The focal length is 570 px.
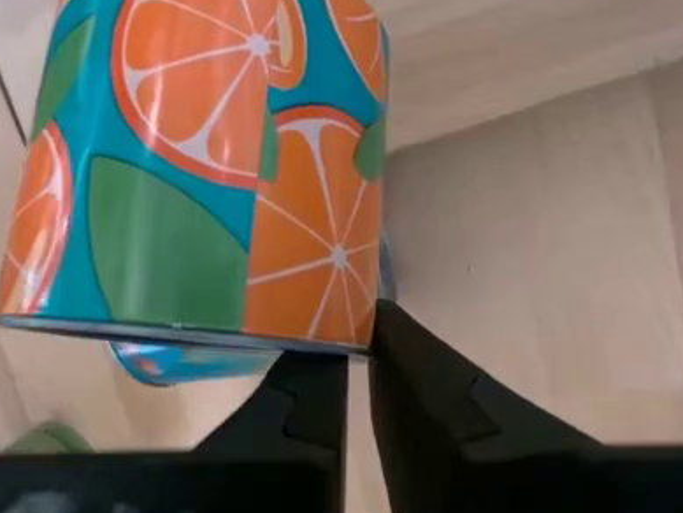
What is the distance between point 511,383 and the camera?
0.742 ft

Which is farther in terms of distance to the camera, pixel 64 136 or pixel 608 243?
pixel 608 243

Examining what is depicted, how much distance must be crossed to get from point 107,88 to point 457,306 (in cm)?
17.4

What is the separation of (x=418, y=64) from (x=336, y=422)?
12.2cm

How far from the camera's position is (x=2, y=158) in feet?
1.012

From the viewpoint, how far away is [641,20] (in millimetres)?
136

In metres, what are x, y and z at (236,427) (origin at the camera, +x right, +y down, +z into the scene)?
(-0.011, 0.018, 0.061)

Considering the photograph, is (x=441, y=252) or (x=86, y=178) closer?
(x=86, y=178)

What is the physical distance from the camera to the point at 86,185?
0.072 m

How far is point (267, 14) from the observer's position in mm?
79

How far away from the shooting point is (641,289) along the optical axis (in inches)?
7.73

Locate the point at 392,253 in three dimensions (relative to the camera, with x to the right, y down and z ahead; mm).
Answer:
(20, -1, 230)

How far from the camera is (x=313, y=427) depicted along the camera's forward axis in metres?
0.061

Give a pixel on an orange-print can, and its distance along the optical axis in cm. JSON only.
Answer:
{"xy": [197, 148], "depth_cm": 7.3}

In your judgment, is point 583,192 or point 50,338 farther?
point 50,338

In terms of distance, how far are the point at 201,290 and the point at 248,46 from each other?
34 millimetres

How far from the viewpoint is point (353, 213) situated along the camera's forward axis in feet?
0.283

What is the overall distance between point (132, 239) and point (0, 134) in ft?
0.954
